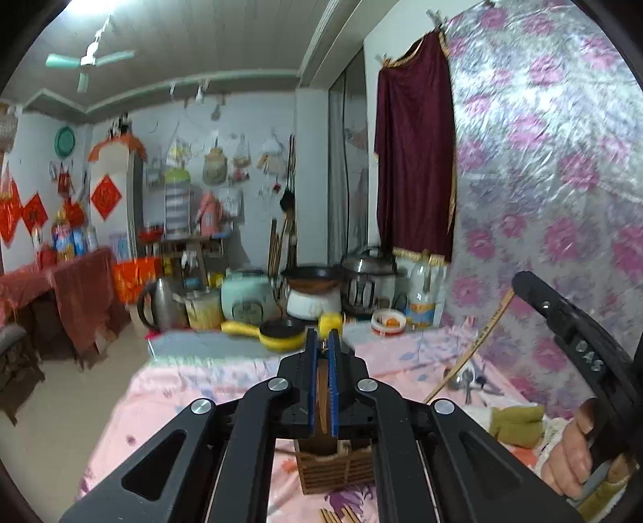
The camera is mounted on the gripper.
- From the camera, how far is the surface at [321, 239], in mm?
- Roughly 2402 mm from the viewpoint.
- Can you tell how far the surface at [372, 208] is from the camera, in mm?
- Approximately 1335 mm.
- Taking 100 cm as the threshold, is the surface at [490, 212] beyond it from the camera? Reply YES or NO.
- NO
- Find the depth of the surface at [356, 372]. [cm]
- Its depth is about 8.9 cm.
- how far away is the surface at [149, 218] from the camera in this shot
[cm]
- 205.4 cm.
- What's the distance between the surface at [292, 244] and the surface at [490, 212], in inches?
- Roughly 79.1 in.
